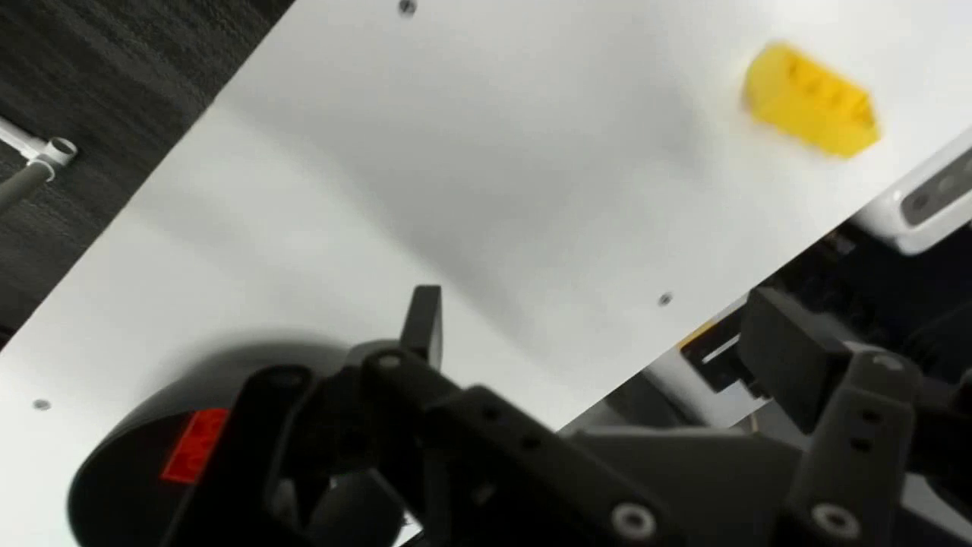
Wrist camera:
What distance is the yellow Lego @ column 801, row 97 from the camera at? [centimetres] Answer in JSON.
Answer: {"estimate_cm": 26.7}
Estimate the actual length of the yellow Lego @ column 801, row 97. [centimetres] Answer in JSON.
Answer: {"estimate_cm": 7.2}
